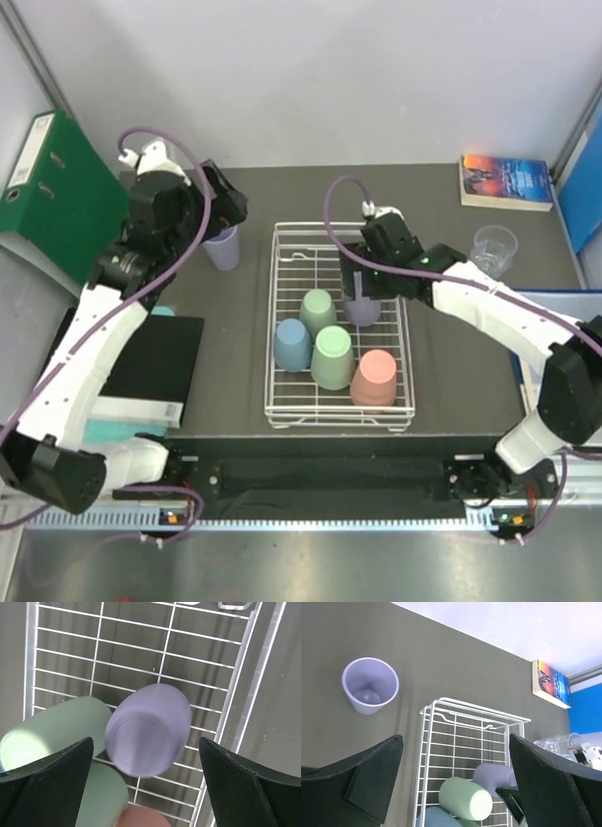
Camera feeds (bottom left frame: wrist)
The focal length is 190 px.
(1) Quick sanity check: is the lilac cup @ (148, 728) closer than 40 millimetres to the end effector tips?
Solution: yes
